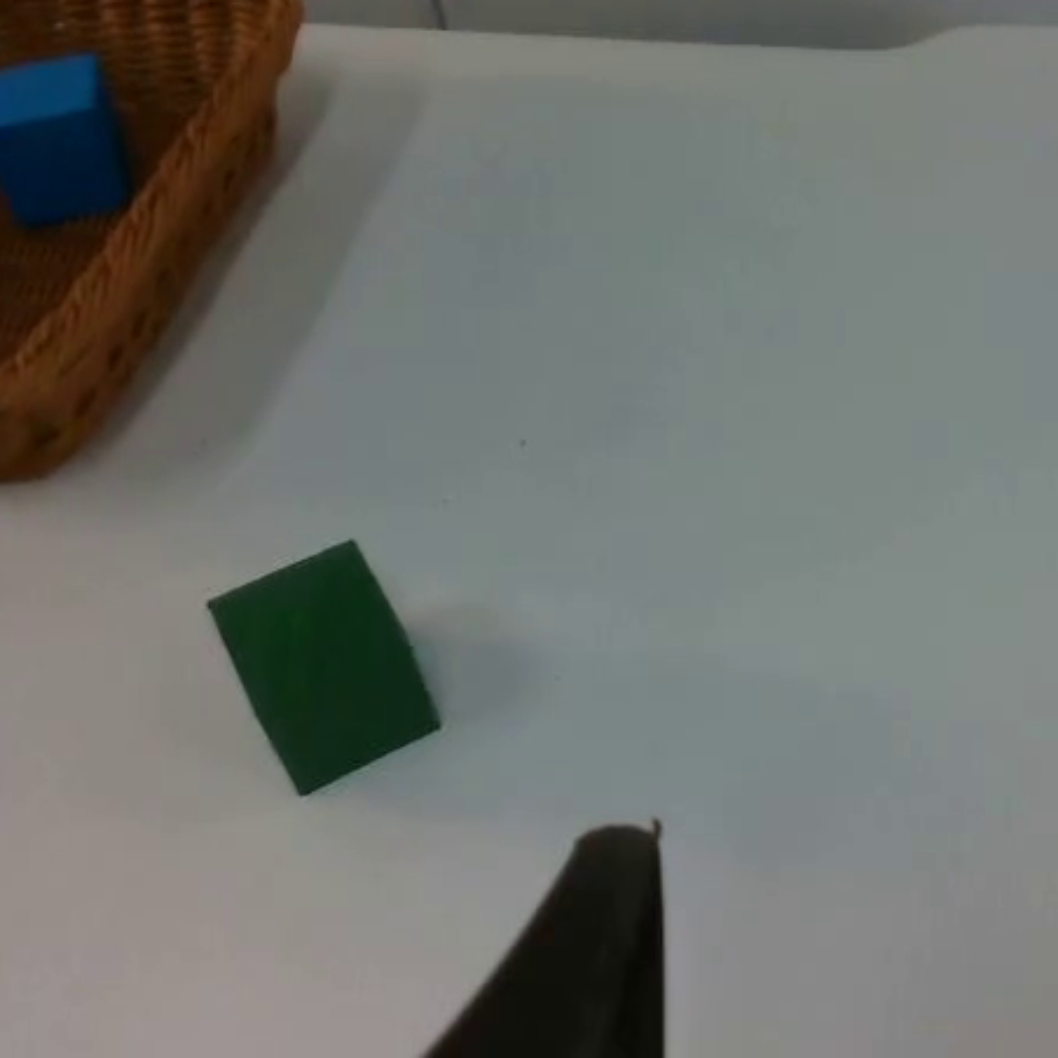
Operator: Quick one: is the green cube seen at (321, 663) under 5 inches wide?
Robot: yes
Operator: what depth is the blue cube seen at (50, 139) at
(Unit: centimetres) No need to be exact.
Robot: 62
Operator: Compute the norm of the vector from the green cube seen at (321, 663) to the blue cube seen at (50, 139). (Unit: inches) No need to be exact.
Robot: 13
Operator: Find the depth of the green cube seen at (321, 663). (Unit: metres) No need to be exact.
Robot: 0.43
